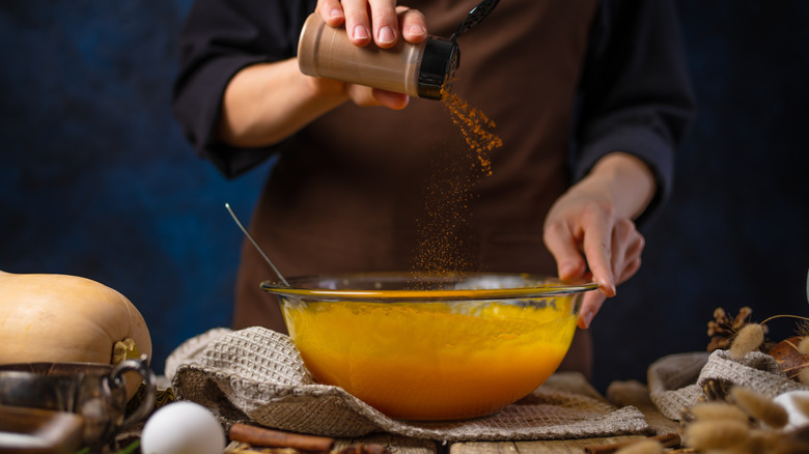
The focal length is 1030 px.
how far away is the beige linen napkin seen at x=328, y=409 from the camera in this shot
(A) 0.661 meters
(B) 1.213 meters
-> A
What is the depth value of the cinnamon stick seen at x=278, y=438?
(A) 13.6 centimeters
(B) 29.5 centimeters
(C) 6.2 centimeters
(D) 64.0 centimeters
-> D
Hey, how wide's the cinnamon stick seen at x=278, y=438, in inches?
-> 0.4 inches
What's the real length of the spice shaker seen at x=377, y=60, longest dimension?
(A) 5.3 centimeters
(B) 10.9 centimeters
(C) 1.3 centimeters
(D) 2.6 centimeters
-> B
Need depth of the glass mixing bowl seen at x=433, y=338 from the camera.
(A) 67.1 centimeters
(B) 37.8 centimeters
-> A
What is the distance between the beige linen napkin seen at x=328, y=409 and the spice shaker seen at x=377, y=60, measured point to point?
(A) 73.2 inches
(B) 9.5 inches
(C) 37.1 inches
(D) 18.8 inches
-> B
